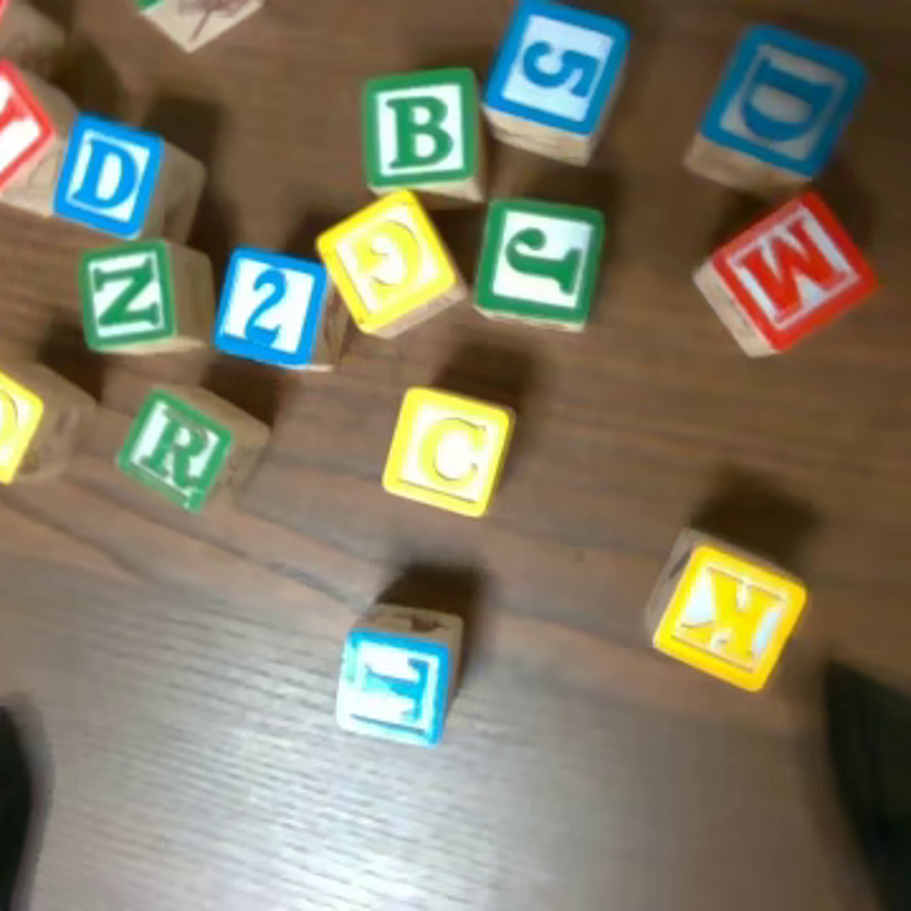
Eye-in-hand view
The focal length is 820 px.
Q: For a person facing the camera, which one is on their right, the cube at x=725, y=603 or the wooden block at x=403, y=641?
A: the wooden block
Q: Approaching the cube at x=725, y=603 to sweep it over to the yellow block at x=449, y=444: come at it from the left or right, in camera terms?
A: right
